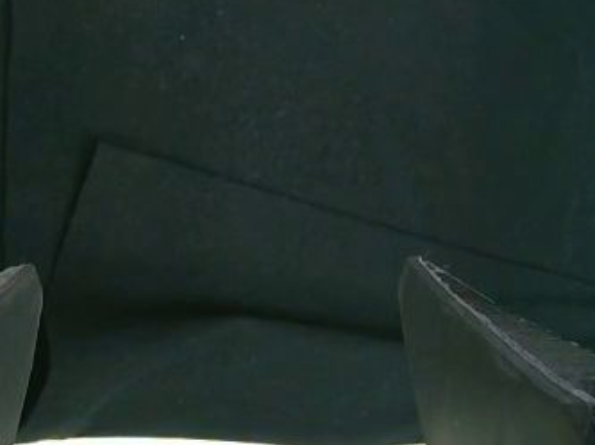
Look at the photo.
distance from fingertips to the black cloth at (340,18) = 10 in.
